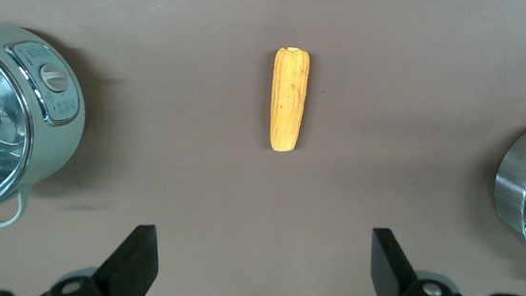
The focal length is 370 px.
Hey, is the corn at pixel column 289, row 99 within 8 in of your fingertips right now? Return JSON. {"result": false}
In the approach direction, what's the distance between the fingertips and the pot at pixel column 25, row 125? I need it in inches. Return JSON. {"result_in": 11.6}
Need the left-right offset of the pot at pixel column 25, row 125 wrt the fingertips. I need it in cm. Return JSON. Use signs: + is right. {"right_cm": -32.0}
